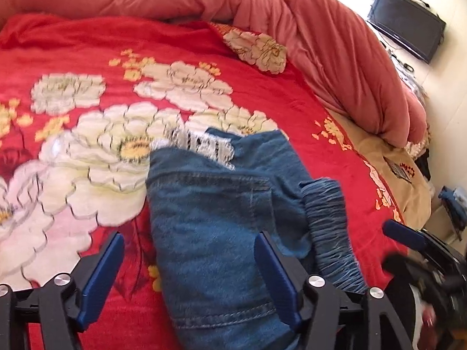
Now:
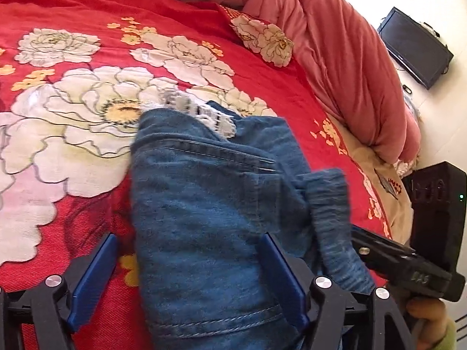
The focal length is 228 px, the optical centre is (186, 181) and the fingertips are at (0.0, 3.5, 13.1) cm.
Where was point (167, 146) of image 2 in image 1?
[173, 181]
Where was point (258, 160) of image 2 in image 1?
[253, 182]
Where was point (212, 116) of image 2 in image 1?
[211, 144]
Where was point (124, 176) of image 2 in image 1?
[143, 204]
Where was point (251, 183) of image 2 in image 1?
[247, 203]
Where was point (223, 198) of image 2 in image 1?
[224, 217]
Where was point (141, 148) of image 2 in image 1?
[153, 184]
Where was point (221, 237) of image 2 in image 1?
[222, 248]
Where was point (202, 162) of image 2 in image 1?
[203, 191]
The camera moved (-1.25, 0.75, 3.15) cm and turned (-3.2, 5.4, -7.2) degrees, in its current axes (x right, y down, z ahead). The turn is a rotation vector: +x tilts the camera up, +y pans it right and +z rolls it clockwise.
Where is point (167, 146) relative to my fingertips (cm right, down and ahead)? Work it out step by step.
In image 1: (173, 181)
Lens distortion: small
Corrected for the turn = (173, 181) rotated by (3.2, -5.4, 7.2) degrees = (152, 165)
Parallax in y = 165 − 146 = 19 px
Pixels from centre = 165 − 181 = -16 px
Depth = (focal length × move down − pixels from centre × move ahead) ÷ parallax = (228 × 0.75 − (-16) × 3.15) ÷ 19 = (171 − (-50.4)) ÷ 19 = 221.4 ÷ 19 = 11.7 cm
Right of the camera = (x − centre x) × depth ÷ focal length = (167 − 186) × 11.7 ÷ 228 = -1.0 cm
Down from the camera = (y − centre y) × depth ÷ focal length = (146 − 181) × 11.7 ÷ 228 = -1.8 cm
From the fingertips = (right, down, depth) − fingertips = (-1.0, -1.8, 11.7) − (0.0, 3.5, 13.1) = (-1.0, -5.3, -1.4) cm
Is that point where the fingertips would close? no
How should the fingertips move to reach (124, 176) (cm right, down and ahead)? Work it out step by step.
In image 1: (143, 204)
Lens distortion: small
Corrected for the turn = (143, 204) rotated by (3.2, -5.4, 7.2) degrees = (119, 185)
Parallax in y = 185 − 176 = 9 px, too small to triangulate
Depth by eye ≈ 14.5 cm
Right of the camera = (x − centre x) × depth ÷ focal length = (124 − 186) × 14.5 ÷ 228 = -3.9 cm
Down from the camera = (y − centre y) × depth ÷ focal length = (176 − 181) × 14.5 ÷ 228 = -0.3 cm
From the fingertips = (right, down, depth) − fingertips = (-3.9, -0.3, 14.5) − (0.0, 3.5, 13.1) = (-3.9, -3.8, 1.4) cm
Is that point where the fingertips would close? no
